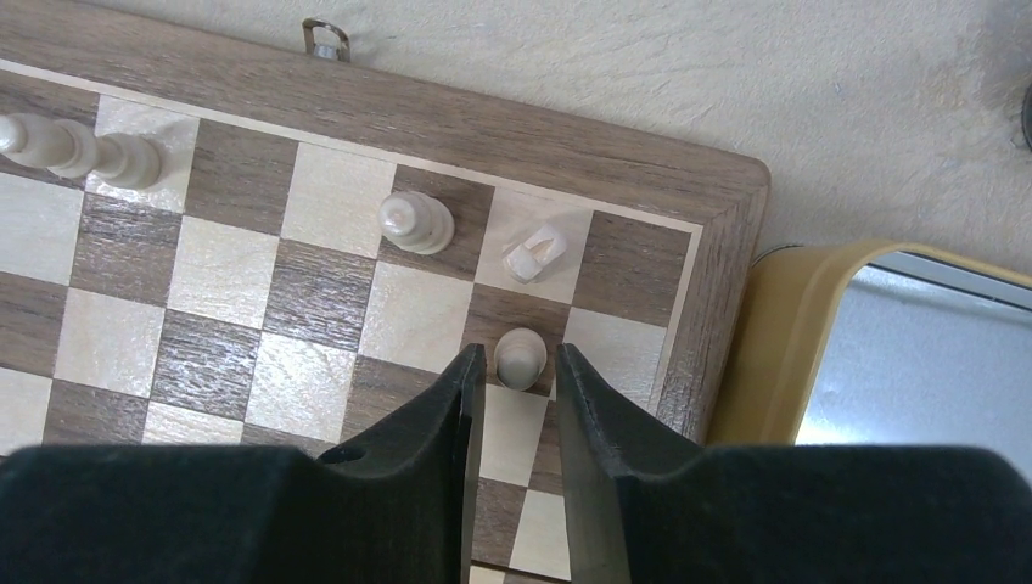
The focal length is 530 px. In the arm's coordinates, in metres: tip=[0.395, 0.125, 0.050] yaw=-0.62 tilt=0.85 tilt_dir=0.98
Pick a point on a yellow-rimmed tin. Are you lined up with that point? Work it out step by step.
Yellow-rimmed tin: at (779, 330)
Going straight down, the gripper lands at: (520, 354)
Gap right in the image ≈ 0.074 m
Gap up in the image ≈ 0.006 m
Image right, in the arm's axes = (cos(yaw), sin(yaw)) = (cos(-0.62), sin(-0.62)) = (0.814, -0.581)
Image up, in the arm's axes = (-sin(yaw), cos(yaw)) = (0.581, 0.814)
Move = gap right × image right + gap up × image up = 0.074 × (0.814, -0.581) + 0.006 × (0.581, 0.814) = (0.064, -0.038) m
Goal = tip + move = (0.395, 0.125) + (0.064, -0.038) = (0.459, 0.087) m
Length of the move = √(0.064² + (-0.038)²) = 0.074 m
Lined up (within 0.02 m)? 0.074 ≥ 0.02, so no
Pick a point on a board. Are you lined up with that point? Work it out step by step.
Board: at (304, 122)
Going straight down, the gripper lands at: (520, 354)
Gap right in the image ≈ -0.065 m
Gap up in the image ≈ 0.068 m
Image right, in the arm's axes = (cos(yaw), sin(yaw)) = (cos(-0.62), sin(-0.62)) = (0.814, -0.581)
Image up, in the arm's axes = (-sin(yaw), cos(yaw)) = (0.581, 0.814)
Move = gap right × image right + gap up × image up = -0.065 × (0.814, -0.581) + 0.068 × (0.581, 0.814) = (-0.013, 0.093) m
Goal = tip + move = (0.395, 0.125) + (-0.013, 0.093) = (0.382, 0.218) m
Length of the move = √((-0.013)² + 0.093²) = 0.094 m
Lined up (within 0.02 m)? 0.094 ≥ 0.02, so no
